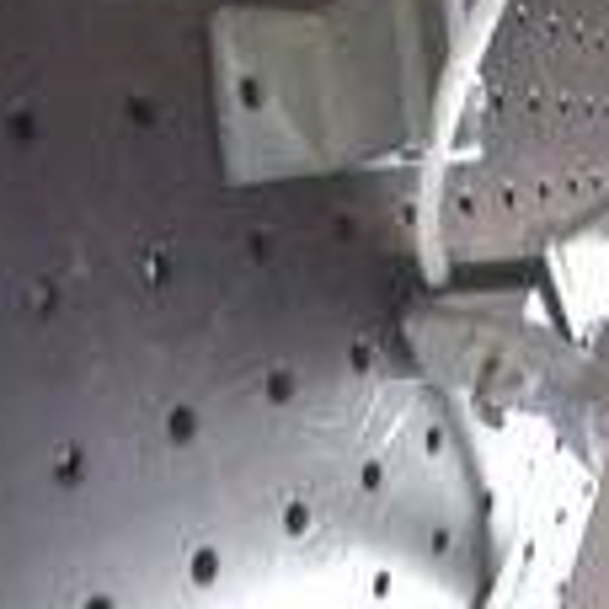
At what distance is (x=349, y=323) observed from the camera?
0.14m

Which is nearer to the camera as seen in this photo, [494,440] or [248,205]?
[248,205]

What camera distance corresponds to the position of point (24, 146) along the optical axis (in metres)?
0.09

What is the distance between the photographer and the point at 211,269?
115mm

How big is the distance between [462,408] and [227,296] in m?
0.08

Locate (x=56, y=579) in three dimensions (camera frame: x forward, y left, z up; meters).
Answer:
(0.095, 0.047, -0.039)

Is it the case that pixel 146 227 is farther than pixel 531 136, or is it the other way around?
pixel 531 136

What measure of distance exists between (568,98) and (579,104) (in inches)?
0.41

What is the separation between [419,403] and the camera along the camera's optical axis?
15.2 cm

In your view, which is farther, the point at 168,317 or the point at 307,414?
the point at 307,414

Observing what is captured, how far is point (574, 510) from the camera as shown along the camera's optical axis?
0.691ft

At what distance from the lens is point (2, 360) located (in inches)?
3.55

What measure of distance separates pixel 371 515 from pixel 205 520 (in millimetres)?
48

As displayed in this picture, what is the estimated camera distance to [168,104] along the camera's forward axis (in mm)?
109

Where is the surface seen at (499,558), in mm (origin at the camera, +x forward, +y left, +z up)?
(177, -67, -65)

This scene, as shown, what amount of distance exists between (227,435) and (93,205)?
45 millimetres

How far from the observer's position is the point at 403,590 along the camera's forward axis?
0.490 ft

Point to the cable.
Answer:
(440, 157)
